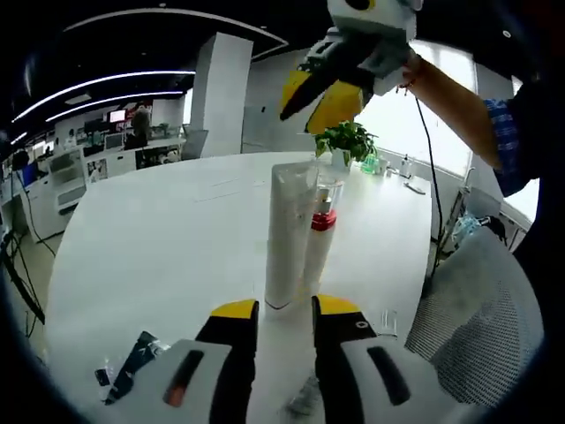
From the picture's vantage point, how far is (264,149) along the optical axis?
3545 millimetres

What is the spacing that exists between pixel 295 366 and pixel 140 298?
0.735 ft

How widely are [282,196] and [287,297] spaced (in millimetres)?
115

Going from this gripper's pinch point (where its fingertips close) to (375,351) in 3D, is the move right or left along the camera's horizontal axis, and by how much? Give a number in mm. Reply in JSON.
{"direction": "right", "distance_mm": 35}

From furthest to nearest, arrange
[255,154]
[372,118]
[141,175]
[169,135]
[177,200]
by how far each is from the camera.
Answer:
[169,135]
[372,118]
[255,154]
[141,175]
[177,200]

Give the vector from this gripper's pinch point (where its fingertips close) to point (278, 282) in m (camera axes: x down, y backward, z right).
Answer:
(0.017, -0.047, -0.004)

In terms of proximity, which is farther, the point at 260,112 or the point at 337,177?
the point at 260,112

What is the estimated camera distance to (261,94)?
3.25 metres

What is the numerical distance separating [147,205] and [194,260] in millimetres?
299

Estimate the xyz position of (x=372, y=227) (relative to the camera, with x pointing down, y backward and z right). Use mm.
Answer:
(40, -455, 231)

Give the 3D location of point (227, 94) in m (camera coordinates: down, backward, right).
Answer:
(-1.933, -2.492, -0.955)

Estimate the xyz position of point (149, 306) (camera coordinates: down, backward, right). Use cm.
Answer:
(12.8, -17.7, -18.4)

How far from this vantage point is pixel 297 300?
23.7 centimetres

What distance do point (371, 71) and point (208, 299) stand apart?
0.993ft

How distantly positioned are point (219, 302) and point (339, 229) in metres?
0.31

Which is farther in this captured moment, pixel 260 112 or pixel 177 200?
pixel 260 112

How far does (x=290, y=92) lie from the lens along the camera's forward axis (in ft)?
0.40

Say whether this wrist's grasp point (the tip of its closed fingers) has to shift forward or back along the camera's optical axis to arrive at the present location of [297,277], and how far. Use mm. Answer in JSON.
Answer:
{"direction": "forward", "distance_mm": 58}

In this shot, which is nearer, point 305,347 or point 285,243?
point 285,243

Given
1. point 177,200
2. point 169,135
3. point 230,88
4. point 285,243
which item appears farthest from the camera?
point 169,135

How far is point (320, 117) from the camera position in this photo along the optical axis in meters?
0.11

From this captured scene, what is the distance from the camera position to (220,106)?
2.51 meters

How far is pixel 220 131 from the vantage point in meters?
2.70

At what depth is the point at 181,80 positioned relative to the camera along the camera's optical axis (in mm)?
3753

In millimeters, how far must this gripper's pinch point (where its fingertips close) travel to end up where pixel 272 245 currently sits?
37

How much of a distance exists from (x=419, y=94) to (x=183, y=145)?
8.129ft

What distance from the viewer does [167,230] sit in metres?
0.34
